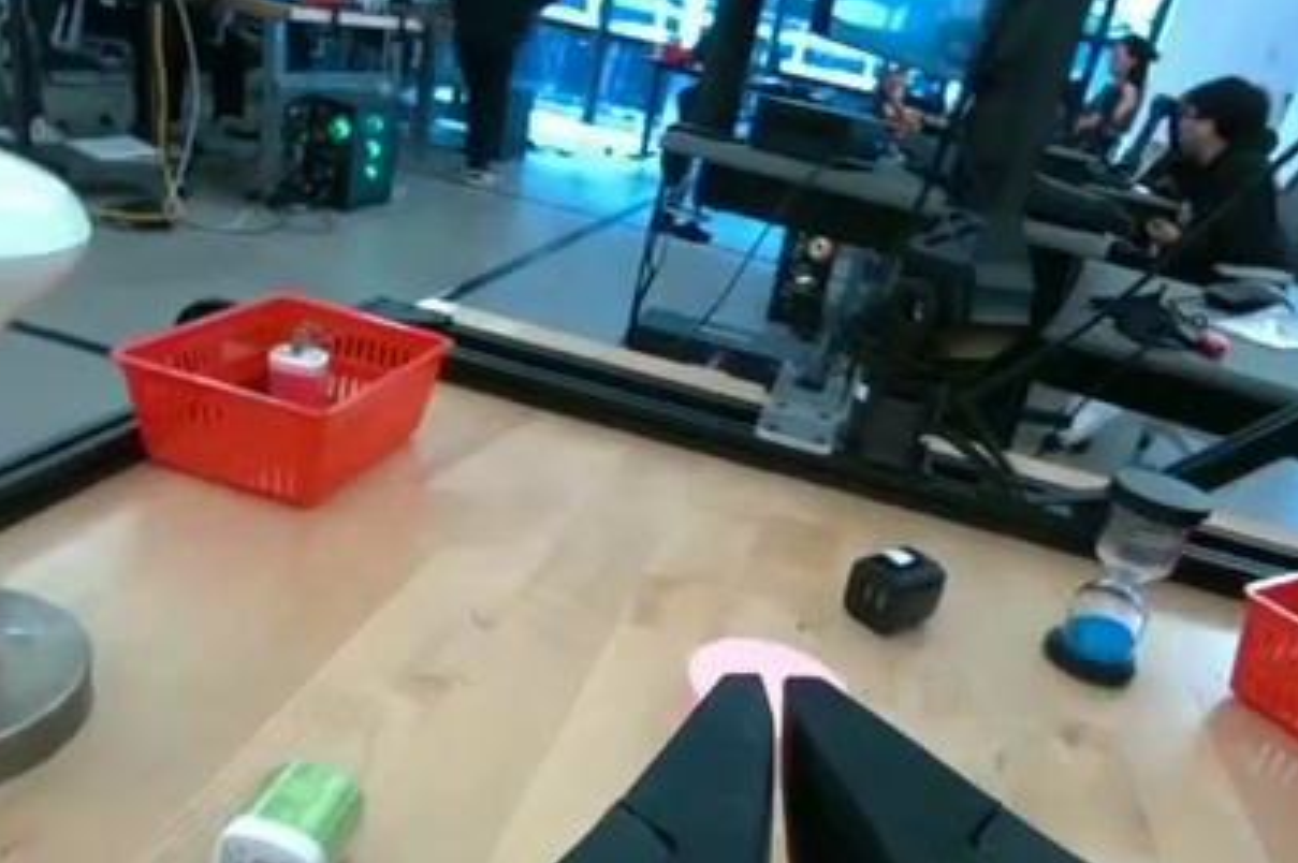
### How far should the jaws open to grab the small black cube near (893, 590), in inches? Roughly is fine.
Probably around 2 in.

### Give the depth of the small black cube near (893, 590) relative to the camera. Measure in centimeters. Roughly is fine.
Somewhere near 50 cm.

